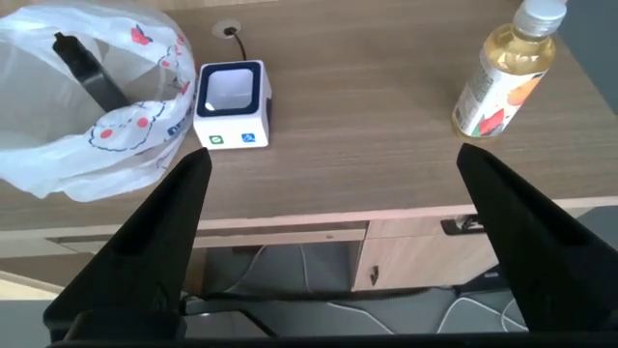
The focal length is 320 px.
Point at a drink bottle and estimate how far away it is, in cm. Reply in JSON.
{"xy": [502, 72], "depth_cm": 33.5}
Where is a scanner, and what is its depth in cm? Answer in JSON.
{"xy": [232, 101], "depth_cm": 41.7}
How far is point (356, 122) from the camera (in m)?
0.46
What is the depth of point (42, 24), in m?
0.42
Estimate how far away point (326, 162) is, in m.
0.42
